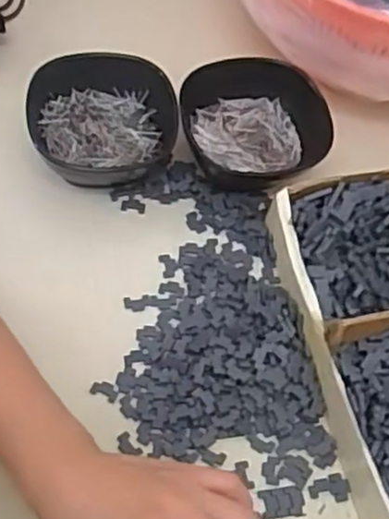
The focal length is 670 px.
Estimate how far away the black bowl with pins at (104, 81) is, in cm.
50.8
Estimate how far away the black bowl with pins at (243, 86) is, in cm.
50.9
